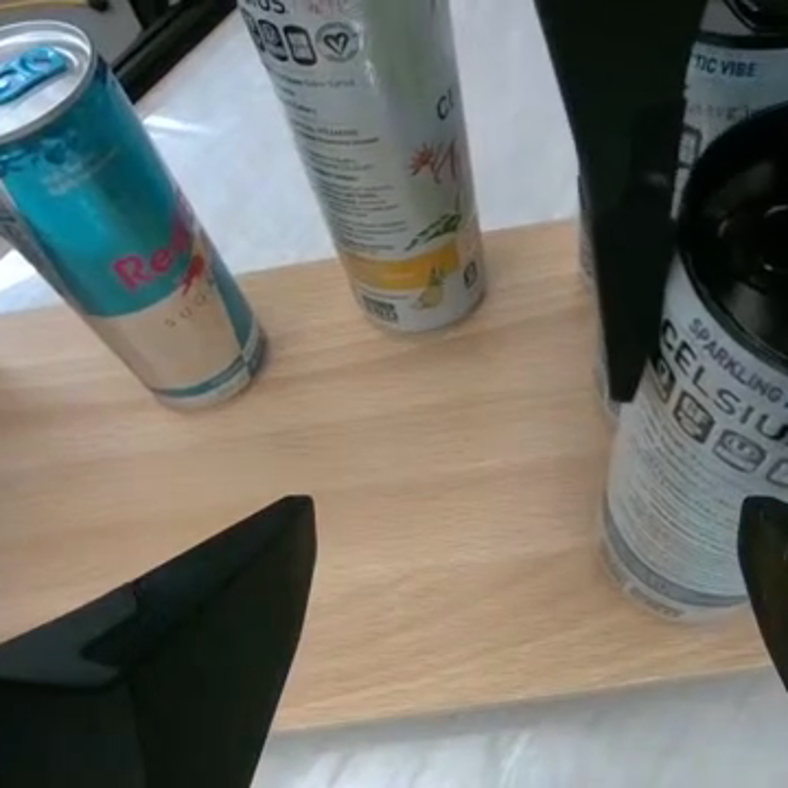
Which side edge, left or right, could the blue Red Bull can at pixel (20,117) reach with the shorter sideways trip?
left
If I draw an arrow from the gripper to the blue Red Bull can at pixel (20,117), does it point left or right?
left
